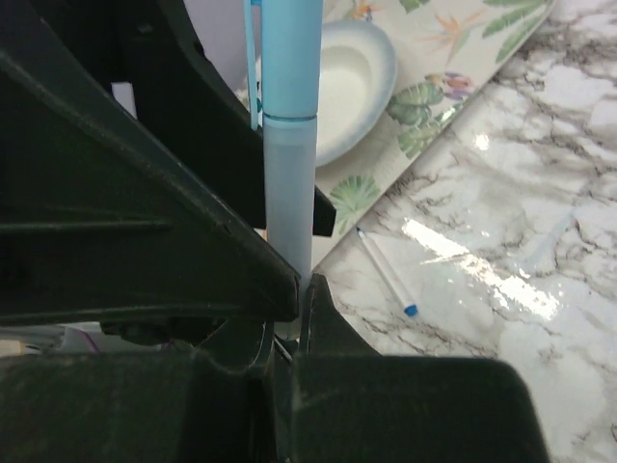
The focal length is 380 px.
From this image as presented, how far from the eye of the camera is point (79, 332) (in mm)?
636

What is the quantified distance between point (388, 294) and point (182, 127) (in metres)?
0.28

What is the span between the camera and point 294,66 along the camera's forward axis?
81 millimetres

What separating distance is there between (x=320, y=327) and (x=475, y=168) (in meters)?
0.33

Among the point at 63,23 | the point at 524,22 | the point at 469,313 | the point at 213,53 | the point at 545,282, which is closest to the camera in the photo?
the point at 63,23

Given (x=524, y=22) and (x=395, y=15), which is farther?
(x=395, y=15)

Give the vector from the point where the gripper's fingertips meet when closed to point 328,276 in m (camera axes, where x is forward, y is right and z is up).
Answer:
(0.270, 0.025, -0.027)

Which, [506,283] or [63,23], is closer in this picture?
[63,23]

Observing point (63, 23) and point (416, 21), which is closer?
point (63, 23)

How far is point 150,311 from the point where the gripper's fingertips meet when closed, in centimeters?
6.8

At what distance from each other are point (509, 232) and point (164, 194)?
330 mm

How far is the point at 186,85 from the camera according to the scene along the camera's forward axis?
0.13m

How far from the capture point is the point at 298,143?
0.09 meters

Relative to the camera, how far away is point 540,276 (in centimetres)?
31.2

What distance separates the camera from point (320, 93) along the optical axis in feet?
1.59

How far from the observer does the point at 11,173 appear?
0.08 metres

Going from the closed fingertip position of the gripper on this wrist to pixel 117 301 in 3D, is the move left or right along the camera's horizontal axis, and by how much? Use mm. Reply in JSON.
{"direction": "left", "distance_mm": 41}

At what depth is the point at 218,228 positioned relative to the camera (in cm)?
8.2

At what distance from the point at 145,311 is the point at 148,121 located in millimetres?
83

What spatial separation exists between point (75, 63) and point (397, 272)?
0.34m

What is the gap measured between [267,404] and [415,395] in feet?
0.13

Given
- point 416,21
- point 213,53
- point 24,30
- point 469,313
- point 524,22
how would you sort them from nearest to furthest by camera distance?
point 24,30, point 469,313, point 524,22, point 416,21, point 213,53

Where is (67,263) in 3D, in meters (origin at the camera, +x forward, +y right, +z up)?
(0.088, -0.057, -0.007)

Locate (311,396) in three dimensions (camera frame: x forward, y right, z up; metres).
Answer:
(0.032, 0.000, -0.014)

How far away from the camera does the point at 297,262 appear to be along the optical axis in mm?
112

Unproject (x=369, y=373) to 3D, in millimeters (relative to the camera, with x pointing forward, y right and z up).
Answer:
(33, 5, -12)

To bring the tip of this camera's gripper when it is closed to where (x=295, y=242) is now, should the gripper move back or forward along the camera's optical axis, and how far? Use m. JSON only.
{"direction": "back", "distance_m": 0.042}
